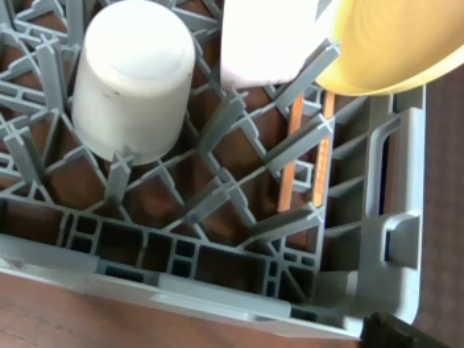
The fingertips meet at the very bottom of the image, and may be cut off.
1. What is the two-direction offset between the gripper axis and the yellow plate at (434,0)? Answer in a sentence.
The in-plane displacement from the gripper axis to the yellow plate at (434,0) amounts to 6.1 in to the right and 2.4 in up.
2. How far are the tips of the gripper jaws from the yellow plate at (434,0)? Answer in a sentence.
The gap between the jaw tips and the yellow plate is about 10.4 in.
